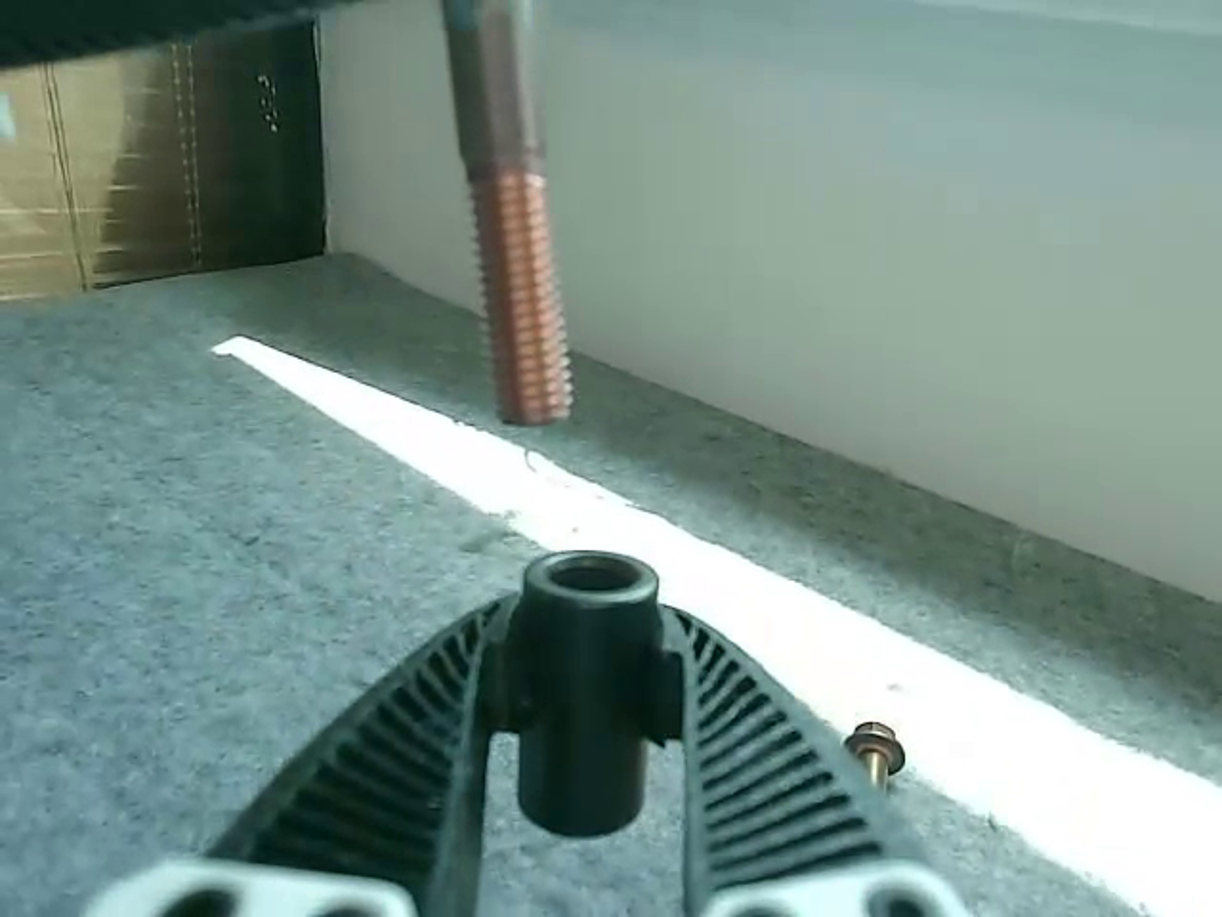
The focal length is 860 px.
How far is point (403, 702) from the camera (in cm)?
9.7
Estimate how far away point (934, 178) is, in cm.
43.8
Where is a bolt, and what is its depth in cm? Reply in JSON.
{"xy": [871, 744], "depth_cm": 28.9}
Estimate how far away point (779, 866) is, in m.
0.078
